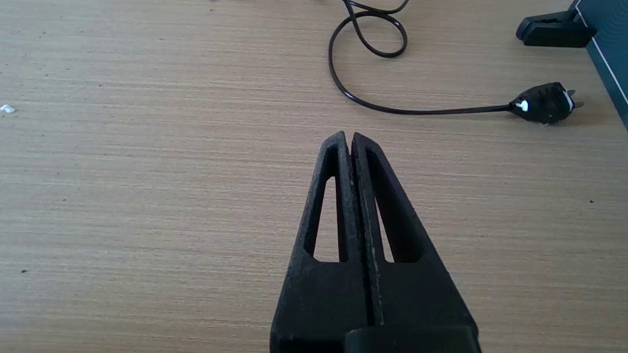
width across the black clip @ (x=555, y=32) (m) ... 0.035
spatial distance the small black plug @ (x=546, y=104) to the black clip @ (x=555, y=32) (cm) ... 11.2
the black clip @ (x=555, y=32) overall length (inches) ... 3.0
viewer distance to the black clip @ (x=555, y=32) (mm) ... 394
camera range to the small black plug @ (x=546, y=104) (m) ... 0.335
